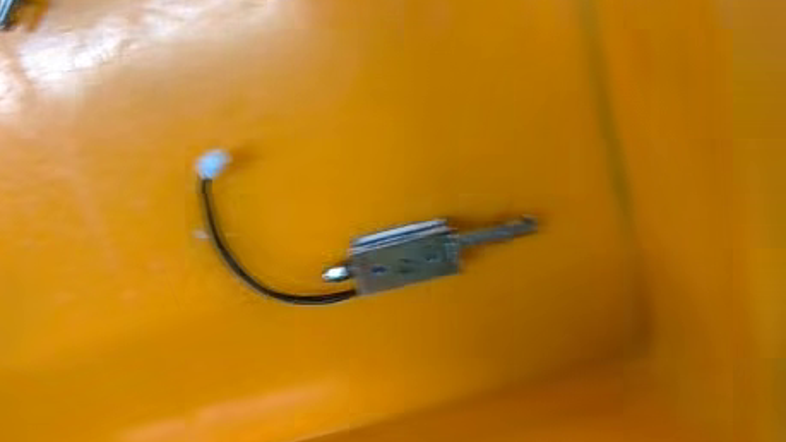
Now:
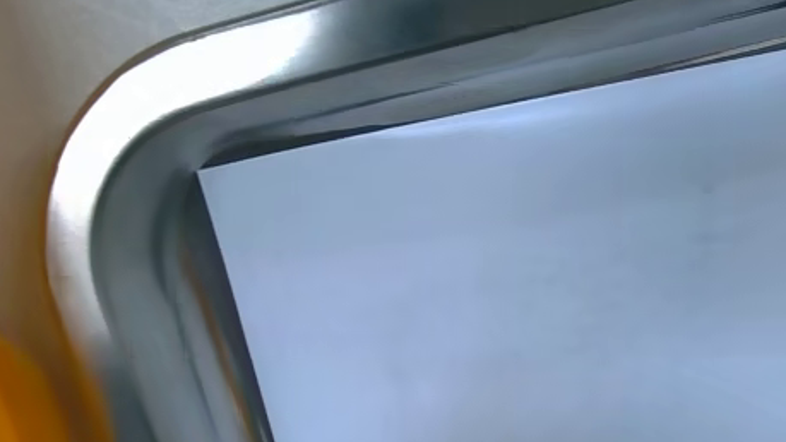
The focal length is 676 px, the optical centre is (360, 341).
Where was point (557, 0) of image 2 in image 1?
out of view
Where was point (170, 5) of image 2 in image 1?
out of view
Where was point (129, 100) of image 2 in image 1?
out of view
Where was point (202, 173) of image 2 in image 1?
out of view
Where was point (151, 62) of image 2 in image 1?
out of view
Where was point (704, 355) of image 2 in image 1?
out of view
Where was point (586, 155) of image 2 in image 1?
out of view
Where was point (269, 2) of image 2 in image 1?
out of view
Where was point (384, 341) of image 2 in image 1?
out of view
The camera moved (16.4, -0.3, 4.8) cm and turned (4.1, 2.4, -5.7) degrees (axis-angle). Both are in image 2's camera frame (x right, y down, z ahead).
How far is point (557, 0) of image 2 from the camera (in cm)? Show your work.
In image 1: out of view, so can't triangulate
Depth by eye ≈ 9.9 cm
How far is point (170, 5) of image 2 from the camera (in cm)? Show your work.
In image 1: out of view, so can't triangulate
Depth by eye ≈ 13.2 cm
